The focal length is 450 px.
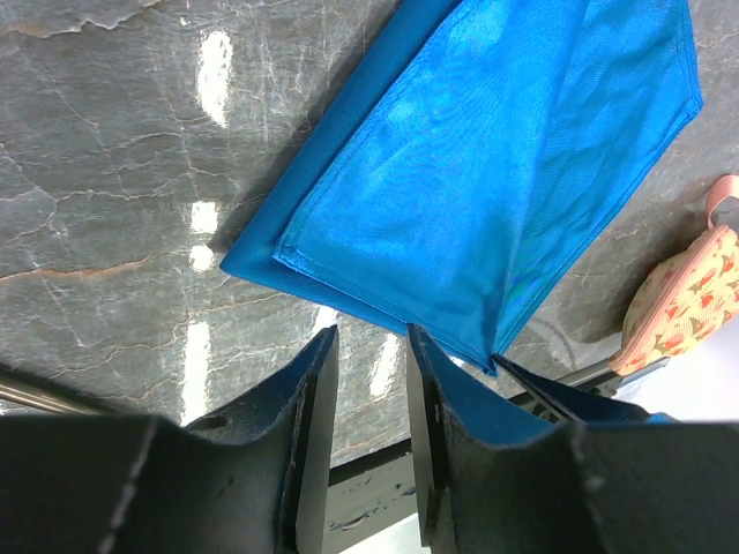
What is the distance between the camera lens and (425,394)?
0.093 meters

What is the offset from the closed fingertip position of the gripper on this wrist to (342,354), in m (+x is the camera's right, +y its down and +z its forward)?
(-0.018, 0.025, 0.108)

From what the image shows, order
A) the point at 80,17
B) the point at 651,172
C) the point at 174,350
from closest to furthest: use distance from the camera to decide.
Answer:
the point at 80,17
the point at 174,350
the point at 651,172

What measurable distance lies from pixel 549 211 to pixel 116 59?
245 mm

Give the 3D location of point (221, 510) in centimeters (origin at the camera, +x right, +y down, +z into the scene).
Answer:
(-1.6, 2.5, 4.8)

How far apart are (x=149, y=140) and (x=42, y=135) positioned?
28 mm

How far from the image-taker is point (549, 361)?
1.466 ft

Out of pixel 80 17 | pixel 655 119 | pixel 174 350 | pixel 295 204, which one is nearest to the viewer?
pixel 80 17

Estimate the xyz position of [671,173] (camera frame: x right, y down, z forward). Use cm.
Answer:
(24.2, -8.6, 36.7)

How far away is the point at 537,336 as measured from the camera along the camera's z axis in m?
0.397

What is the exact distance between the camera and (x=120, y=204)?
0.148 m

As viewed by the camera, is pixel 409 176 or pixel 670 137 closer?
pixel 409 176

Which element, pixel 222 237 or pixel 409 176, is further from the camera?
pixel 409 176

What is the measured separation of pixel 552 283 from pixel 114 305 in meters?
0.285

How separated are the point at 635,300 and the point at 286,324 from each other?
1.269 feet

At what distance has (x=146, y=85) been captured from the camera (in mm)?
134

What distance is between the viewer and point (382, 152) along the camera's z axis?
0.185m

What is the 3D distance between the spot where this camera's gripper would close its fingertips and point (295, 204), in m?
0.058

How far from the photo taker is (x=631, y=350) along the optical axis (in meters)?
0.430

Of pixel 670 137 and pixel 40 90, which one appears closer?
pixel 40 90

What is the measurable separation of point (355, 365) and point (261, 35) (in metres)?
0.183

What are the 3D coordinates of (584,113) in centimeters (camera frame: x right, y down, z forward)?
(11.6, -9.2, 24.9)

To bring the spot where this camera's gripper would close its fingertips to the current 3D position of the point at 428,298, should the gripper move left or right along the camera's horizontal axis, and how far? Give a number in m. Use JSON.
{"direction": "right", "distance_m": 0.032}

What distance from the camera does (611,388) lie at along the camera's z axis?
593mm

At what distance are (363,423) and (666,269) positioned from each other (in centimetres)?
32.8

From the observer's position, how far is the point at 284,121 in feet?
0.536

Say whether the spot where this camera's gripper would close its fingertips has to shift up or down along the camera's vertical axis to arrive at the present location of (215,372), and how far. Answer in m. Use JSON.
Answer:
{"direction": "down", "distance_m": 0.025}
